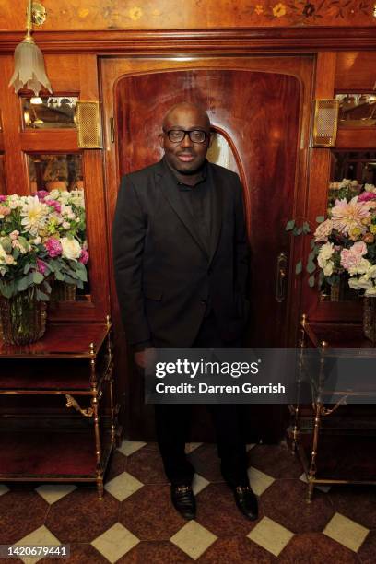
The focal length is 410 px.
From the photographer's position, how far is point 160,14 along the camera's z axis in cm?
186

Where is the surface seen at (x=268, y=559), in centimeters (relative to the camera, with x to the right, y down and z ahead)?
(33, 113, 167)

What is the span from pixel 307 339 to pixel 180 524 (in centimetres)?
110

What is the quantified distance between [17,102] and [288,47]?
4.34 feet

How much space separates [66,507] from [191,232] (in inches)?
55.7

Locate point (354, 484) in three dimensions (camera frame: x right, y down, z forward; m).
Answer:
(0.79, 0.96, 1.96)

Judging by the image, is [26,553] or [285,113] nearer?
[26,553]

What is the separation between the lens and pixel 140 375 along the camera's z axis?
232 cm

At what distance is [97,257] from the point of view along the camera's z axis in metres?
2.19

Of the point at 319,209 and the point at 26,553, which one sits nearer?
the point at 26,553

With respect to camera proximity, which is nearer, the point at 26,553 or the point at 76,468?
the point at 26,553

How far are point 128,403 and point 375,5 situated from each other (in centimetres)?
233

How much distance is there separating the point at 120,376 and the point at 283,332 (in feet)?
3.14

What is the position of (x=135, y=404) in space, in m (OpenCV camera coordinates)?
(-0.31, 0.71, 2.38)

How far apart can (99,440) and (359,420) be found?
4.80 feet

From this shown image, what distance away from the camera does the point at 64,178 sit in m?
2.12

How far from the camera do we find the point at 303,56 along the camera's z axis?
6.37 ft

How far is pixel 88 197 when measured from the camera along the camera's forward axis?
2.10 m

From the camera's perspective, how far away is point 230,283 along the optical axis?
1.83m

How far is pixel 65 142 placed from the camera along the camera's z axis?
204 centimetres

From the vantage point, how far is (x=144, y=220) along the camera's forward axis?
177 cm
